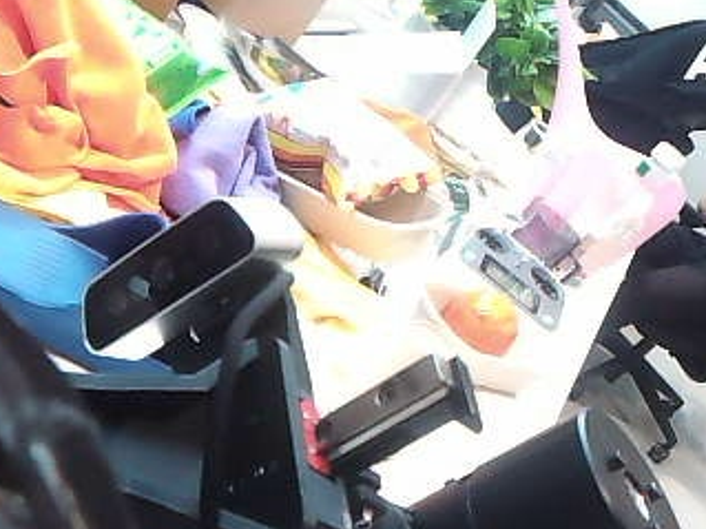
Less than 60 cm from the camera: is that where the spot at 326,113 is?
No.
Based on this photo, what's the distance between the spot at 372,38 and the spot at 653,23 (cm)? Tell me briefly.
Close to 364.1 cm.
The spot at 372,38 is how far from the camera (cm)? Answer in a sentence.
It's roughly 139.2 cm from the lens.
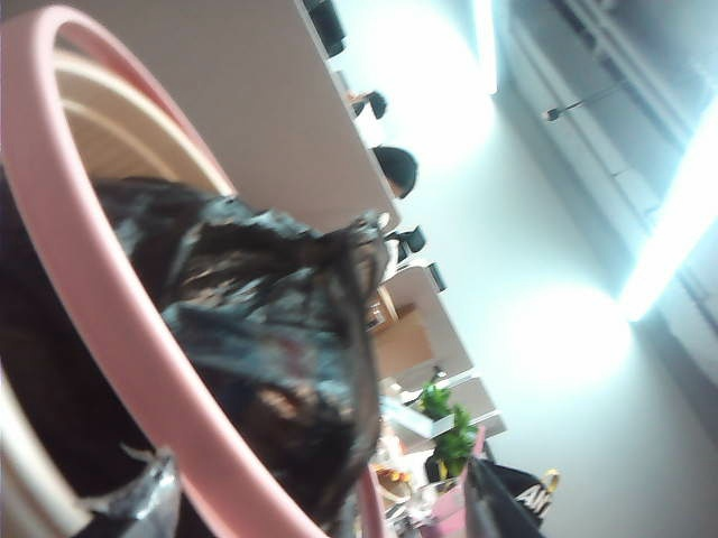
Less than 40 cm from the camera: is that where the spot at 344,117 is?
No.
Based on this photo, what's the distance between the spot at 482,326 and the spot at 344,117 (cm)? Tell me briefly.
Close to 458.0 cm.
The spot at 577,94 is how far from the camera (cm)? Answer in a sentence.
It's roughly 486.3 cm from the lens.
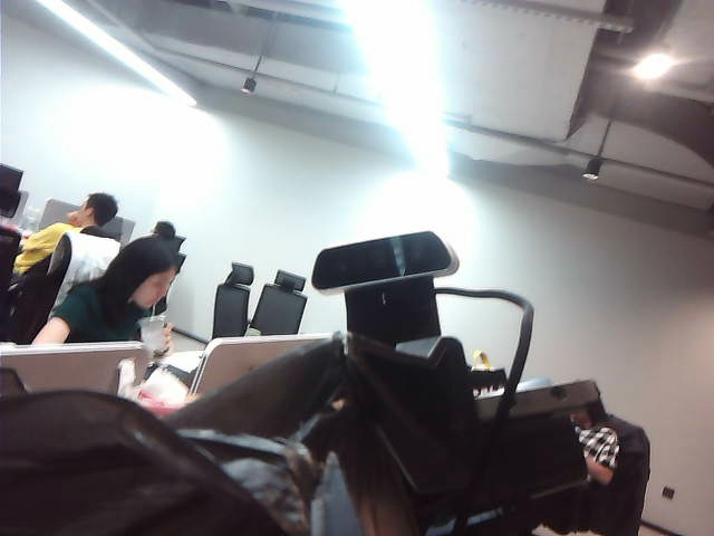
Less than 700 cm from the camera: is that where the spot at 625,293 is?
Yes.
Based on this photo, what's the distance between the spot at 625,293 and the spot at 351,228 (cm)? Tell me briefly.
Close to 268.7 cm.
The spot at 351,228 is how far from the camera (cm)? Answer in a sentence.
It's roughly 530.3 cm from the lens.
